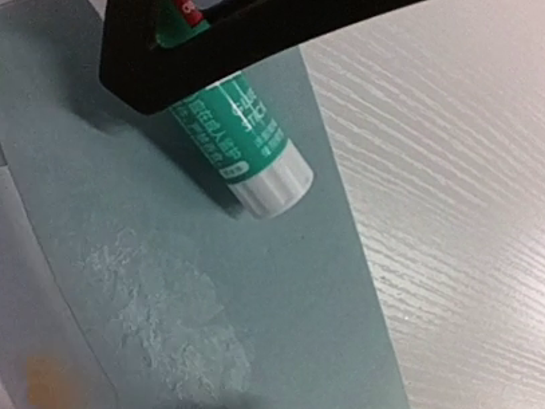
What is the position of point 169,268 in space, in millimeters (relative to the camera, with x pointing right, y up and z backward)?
(-28, -17, -119)

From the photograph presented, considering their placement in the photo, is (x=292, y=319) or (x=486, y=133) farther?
(x=486, y=133)

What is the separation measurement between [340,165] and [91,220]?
2.91 inches

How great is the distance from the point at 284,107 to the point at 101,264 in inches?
2.68

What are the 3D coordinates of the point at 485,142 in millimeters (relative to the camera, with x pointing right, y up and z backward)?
(79, 24, -157)

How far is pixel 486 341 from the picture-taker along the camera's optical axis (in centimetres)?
15.2

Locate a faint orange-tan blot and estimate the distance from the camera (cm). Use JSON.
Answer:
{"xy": [52, 394], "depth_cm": 10.7}

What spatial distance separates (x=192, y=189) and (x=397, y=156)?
0.07 m

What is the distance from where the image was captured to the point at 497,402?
0.15 metres

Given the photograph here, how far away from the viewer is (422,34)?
151 mm

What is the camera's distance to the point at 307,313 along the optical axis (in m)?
0.13

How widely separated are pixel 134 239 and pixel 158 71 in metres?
0.05

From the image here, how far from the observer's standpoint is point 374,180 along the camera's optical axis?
14.1 centimetres

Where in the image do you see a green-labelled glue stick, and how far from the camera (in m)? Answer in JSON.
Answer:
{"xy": [233, 133], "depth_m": 0.102}

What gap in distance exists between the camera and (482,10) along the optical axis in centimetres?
16.3

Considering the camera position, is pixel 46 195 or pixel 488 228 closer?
pixel 46 195

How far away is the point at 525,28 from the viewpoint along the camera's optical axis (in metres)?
0.17

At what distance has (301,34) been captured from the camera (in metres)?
0.07

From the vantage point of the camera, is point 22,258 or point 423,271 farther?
point 423,271
